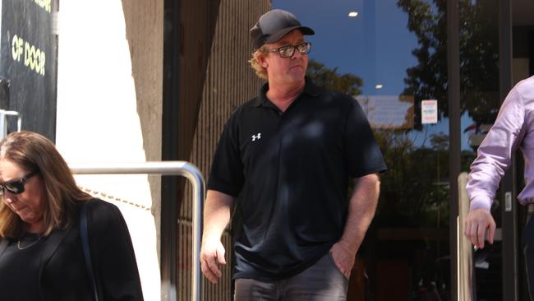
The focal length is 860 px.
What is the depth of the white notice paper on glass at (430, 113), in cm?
571.9
